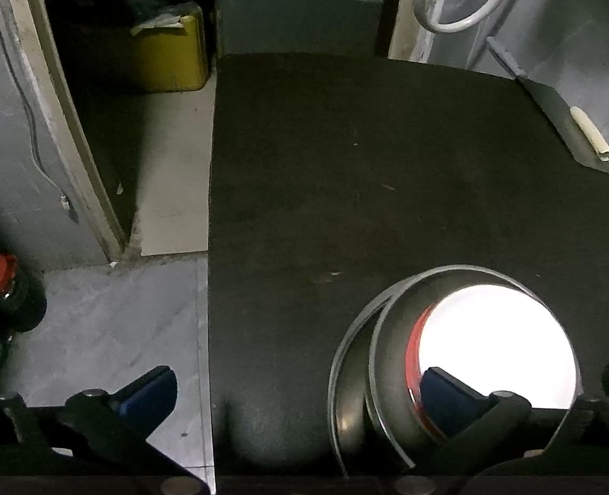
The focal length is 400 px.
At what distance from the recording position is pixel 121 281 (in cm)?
108.5

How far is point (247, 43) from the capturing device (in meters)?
1.027

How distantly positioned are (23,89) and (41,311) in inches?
26.65

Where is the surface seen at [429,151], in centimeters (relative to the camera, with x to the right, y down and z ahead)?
(11.7, -9.1, 35.7)

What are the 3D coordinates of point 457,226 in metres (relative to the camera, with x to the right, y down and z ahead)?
(0.124, -0.018, 0.307)

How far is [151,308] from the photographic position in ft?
3.434

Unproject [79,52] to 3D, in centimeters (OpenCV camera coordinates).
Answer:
(-91.1, -81.5, 130.0)

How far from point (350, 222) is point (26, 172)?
85.5cm

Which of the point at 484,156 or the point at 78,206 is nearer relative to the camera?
the point at 484,156

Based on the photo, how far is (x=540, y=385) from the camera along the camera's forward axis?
158mm

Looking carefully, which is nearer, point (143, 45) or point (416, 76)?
point (416, 76)

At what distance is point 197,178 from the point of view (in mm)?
1319

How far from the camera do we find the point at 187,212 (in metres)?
1.239

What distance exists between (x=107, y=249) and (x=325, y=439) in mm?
1057

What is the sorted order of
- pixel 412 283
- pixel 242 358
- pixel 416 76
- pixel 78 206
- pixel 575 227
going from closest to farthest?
pixel 412 283
pixel 242 358
pixel 575 227
pixel 416 76
pixel 78 206

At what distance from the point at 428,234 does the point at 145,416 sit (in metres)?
0.248

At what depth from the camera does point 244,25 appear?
38.66 inches

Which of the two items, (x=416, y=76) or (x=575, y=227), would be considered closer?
(x=575, y=227)

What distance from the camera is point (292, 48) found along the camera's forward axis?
1060 mm

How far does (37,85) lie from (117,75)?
0.963m

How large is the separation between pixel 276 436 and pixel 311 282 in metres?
0.103

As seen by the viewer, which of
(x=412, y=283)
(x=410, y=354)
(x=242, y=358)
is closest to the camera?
(x=410, y=354)

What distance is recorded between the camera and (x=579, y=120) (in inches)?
16.96
